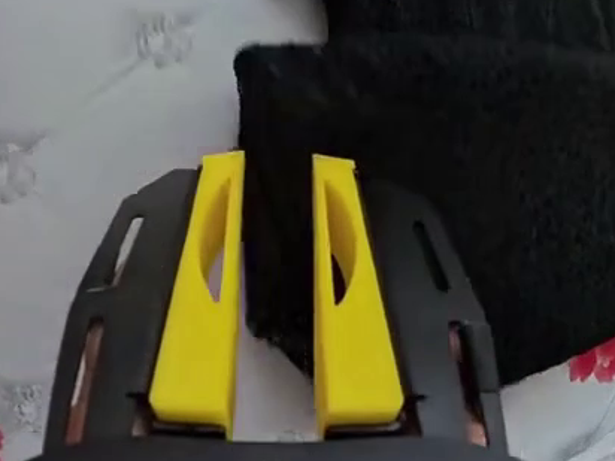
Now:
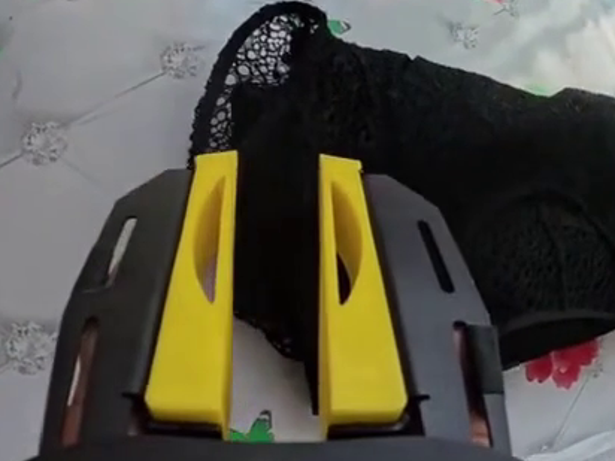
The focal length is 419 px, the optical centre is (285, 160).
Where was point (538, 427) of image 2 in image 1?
[577, 424]
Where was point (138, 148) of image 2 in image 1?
[122, 166]
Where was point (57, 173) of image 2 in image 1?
[31, 210]
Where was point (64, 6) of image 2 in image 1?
out of view
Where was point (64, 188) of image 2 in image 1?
[43, 227]
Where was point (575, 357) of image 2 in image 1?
out of view
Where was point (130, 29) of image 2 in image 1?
[95, 4]
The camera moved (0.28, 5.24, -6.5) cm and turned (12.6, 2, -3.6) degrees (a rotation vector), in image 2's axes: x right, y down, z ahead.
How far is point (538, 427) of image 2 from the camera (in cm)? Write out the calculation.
Match in image 1: (577, 424)
Lens distortion: too large to triangulate
Depth ≈ 27.2 cm
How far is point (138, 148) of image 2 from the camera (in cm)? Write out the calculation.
Match in image 1: (122, 166)
Lens distortion: too large to triangulate
Depth ≈ 27.4 cm
